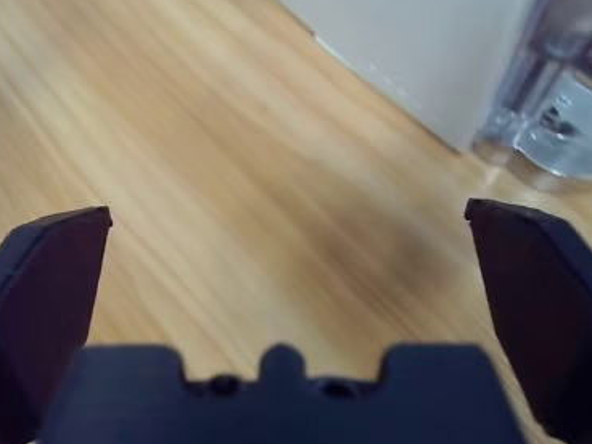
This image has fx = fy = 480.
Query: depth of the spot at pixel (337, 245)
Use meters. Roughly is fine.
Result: About 0.28 m.
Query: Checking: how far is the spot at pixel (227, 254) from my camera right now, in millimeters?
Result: About 289 mm.
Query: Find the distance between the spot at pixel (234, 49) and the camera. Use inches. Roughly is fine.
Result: About 13 in.
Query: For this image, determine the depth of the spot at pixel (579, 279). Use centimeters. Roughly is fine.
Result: About 8 cm.
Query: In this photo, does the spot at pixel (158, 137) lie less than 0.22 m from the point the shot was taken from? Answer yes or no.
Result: No.
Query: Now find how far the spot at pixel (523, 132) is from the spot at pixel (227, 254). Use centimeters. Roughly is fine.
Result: About 17 cm.
